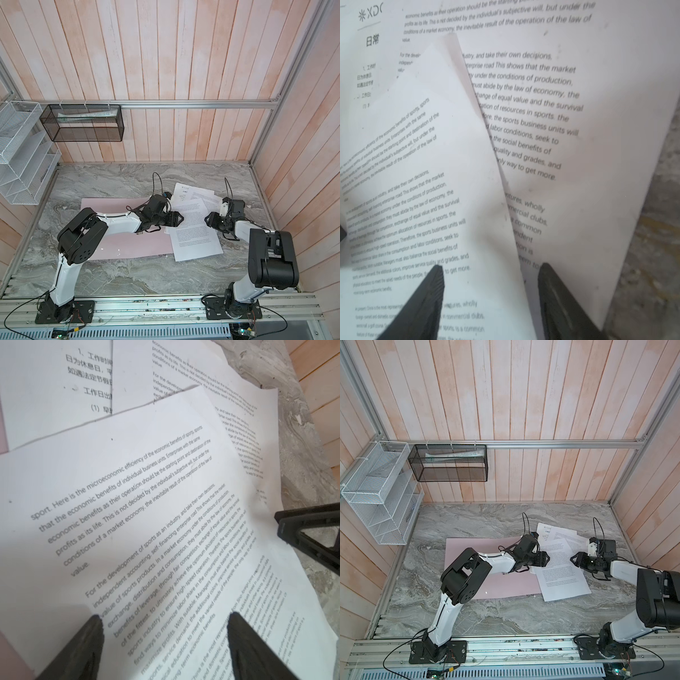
### In the direction the gripper is pointing, how far off is the top sheet at column 408, row 176? Give it in meters. Just the number.
0.069

### wrist view, how much up or down to line the jaws with the top sheet at column 408, row 176? Give it in meters. Just the number. Positive means down.
-0.014

### How far should the hand move laterally to line up with the top sheet at column 408, row 176? Give it in meters. Just the number. Count right as positive.
-0.062

